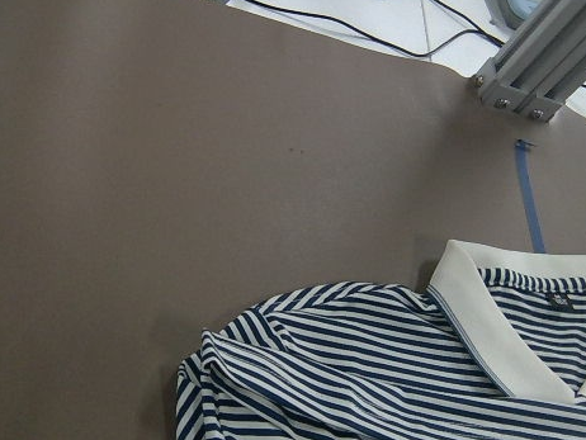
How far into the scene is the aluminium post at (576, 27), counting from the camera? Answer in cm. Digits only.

42

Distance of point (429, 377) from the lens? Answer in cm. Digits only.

33

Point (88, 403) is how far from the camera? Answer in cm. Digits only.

26

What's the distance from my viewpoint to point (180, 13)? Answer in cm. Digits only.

42

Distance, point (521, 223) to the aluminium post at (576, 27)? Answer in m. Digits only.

0.14

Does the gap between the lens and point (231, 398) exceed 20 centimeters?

Yes.

